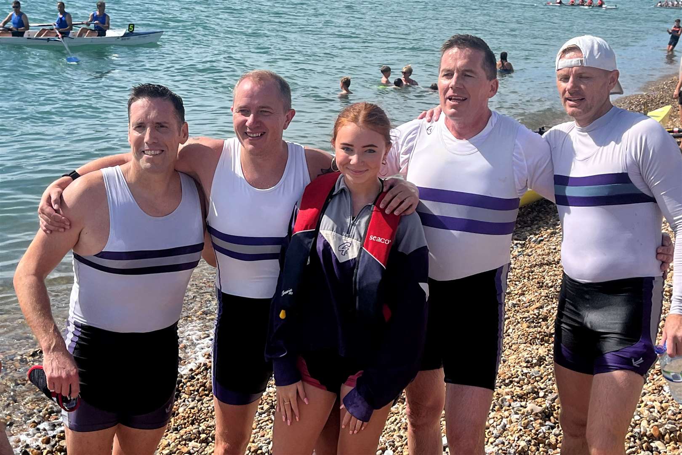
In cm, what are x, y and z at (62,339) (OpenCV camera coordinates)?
(-134, 54, 297)

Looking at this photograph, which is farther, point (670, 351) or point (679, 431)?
point (679, 431)

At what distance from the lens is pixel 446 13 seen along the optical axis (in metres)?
41.1

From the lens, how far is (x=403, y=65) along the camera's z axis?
22703mm

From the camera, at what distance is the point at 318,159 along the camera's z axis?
3.54 meters

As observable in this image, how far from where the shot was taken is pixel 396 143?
3.62 meters

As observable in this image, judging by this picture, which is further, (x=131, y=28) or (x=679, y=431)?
(x=131, y=28)

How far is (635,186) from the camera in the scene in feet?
10.3

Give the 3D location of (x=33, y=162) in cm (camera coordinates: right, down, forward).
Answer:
(-555, -117, 1108)

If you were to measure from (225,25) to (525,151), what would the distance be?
2747 centimetres

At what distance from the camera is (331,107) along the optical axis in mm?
16125

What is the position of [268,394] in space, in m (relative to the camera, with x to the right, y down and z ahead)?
(-0.61, 1.40, 5.16)

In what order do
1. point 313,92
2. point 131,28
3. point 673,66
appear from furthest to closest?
1. point 673,66
2. point 131,28
3. point 313,92

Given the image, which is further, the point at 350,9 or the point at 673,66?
the point at 350,9

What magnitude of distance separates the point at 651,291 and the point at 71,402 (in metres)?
2.96

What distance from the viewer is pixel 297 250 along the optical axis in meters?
2.95

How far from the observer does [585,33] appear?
3688 cm

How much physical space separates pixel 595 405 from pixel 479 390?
0.57 metres

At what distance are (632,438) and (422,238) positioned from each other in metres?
2.10

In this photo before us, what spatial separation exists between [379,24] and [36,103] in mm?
21432

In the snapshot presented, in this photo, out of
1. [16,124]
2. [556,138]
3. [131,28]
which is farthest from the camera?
[131,28]

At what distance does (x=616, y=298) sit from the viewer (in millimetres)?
3203

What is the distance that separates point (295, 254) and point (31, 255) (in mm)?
1324
